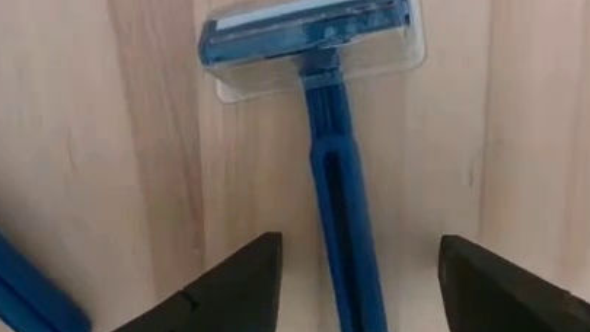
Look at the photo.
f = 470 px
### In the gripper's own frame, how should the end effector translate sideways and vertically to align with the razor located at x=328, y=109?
The in-plane displacement from the gripper axis to the razor located at x=328, y=109 amounts to 1.0 cm left and 3.2 cm up.

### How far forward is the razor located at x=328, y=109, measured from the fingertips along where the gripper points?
Counting only the direction the gripper points, the razor located at x=328, y=109 is ahead of the jaw tips by 0.5 cm.

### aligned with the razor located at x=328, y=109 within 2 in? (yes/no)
yes

